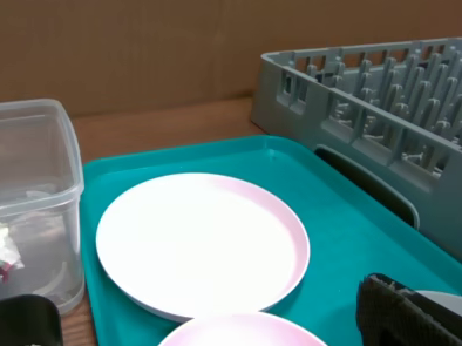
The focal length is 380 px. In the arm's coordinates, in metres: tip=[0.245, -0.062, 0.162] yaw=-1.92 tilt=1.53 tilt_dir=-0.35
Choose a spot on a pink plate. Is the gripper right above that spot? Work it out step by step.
Pink plate: pixel (252, 338)
Spot straight below the gripper: below the picture
Error right in the picture ≈ 0.051 m
Error up in the picture ≈ 0.084 m
Picture right, in the arm's axes = (cos(yaw), sin(yaw)) = (cos(-1.92), sin(-1.92)) = (-0.342, -0.940)
Picture up, in the arm's axes = (-sin(yaw), cos(yaw)) = (0.940, -0.342)
Move = error right · picture right + error up · picture up = 0.051 · (-0.342, -0.940) + 0.084 · (0.940, -0.342) = (0.062, -0.077) m
Target = tip + move = (0.245, -0.062) + (0.062, -0.077) = (0.307, -0.139) m
Length of the move = √(0.062² + (-0.077)²) = 0.099 m
Lined up (within 0.02 m)? 0.099 ≥ 0.02, so no
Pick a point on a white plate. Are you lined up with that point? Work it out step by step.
White plate: pixel (203, 239)
Spot straight below the gripper: below the picture
Error right in the picture ≈ 0.030 m
Error up in the picture ≈ 0.208 m
Picture right, in the arm's axes = (cos(yaw), sin(yaw)) = (cos(-1.92), sin(-1.92)) = (-0.342, -0.940)
Picture up, in the arm's axes = (-sin(yaw), cos(yaw)) = (0.940, -0.342)
Move = error right · picture right + error up · picture up = 0.030 · (-0.342, -0.940) + 0.208 · (0.940, -0.342) = (0.185, -0.099) m
Target = tip + move = (0.245, -0.062) + (0.185, -0.099) = (0.430, -0.161) m
Length of the move = √(0.185² + (-0.099)²) = 0.210 m
Lined up (within 0.02 m)? 0.210 ≥ 0.02, so no
